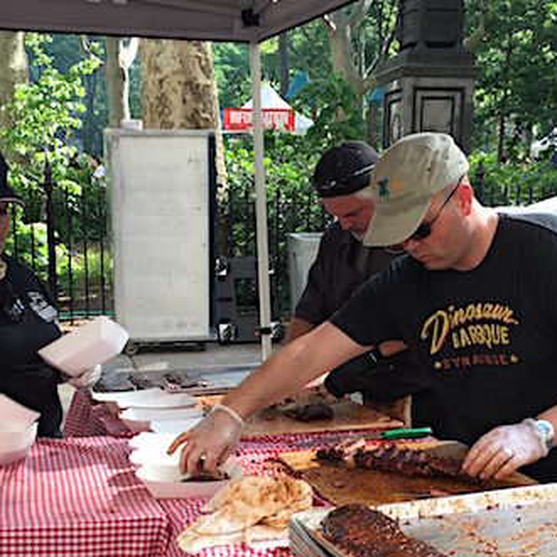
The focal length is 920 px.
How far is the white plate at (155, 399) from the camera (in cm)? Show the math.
Opposite edges: (114, 399), (195, 399)
Actual span ≈ 31.1 cm
Span in the image = 195 - 114 = 81 px
Distance = focal length * actual span / span in the image = 920 * 31.1 / 81 = 353.2 cm
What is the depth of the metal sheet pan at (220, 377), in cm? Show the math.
Opposite edges: (173, 372), (257, 365)
Actual span ≈ 37.9 cm
Span in the image = sqrt((257 - 173)^2 + (372 - 365)^2) = 84 px
Distance = focal length * actual span / span in the image = 920 * 37.9 / 84 = 415.1 cm
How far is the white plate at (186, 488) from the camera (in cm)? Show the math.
Opposite edges: (136, 478), (242, 473)
Actual span ≈ 28.0 cm
Span in the image = sqrt((242 - 136)^2 + (478 - 473)^2) = 106 px
Distance = focal length * actual span / span in the image = 920 * 28.0 / 106 = 243.0 cm
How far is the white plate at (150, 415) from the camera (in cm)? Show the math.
Opposite edges: (118, 416), (203, 413)
Actual span ≈ 30.1 cm
Span in the image = sqrt((203 - 118)^2 + (416 - 413)^2) = 85 px
Distance = focal length * actual span / span in the image = 920 * 30.1 / 85 = 325.8 cm
